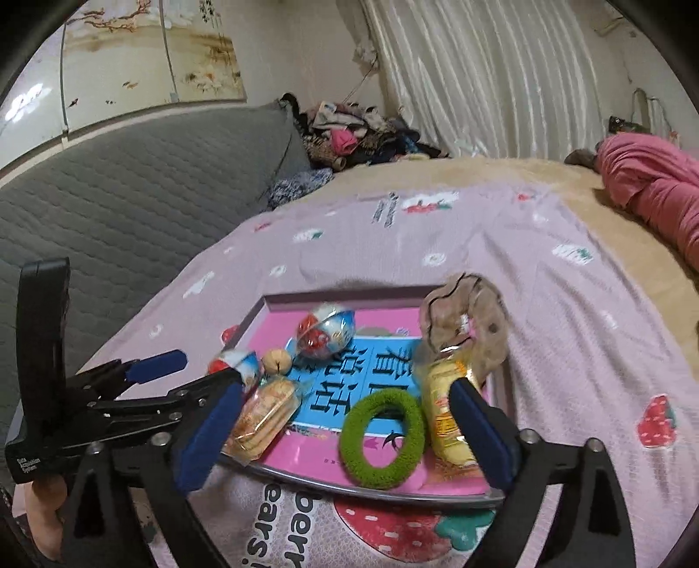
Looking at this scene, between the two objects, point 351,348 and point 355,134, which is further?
point 355,134

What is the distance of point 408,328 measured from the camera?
0.960ft

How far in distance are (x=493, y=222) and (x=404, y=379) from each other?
36.9 cm

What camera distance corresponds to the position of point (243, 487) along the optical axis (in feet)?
0.606

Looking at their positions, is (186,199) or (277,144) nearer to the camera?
(186,199)

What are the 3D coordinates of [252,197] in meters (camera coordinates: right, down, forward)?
(-0.406, -0.466, 1.039)

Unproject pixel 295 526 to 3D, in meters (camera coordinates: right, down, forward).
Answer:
(-0.039, 0.168, 0.150)

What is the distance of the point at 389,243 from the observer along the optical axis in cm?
45.9

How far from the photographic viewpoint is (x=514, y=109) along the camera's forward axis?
1502 mm

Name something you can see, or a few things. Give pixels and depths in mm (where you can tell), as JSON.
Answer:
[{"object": "beige scrunchie", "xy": [463, 323], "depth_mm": 204}, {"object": "yellow wrapped snack", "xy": [441, 406]}, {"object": "green fuzzy hair tie", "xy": [382, 441]}]

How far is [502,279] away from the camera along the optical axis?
1.005 feet

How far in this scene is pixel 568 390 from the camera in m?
0.169

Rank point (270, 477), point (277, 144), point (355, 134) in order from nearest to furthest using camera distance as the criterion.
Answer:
point (270, 477) → point (277, 144) → point (355, 134)

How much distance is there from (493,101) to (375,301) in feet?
7.894

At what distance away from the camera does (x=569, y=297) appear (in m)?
0.247

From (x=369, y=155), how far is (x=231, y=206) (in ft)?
3.330

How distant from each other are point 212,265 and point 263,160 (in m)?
0.792

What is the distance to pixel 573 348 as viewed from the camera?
0.651ft
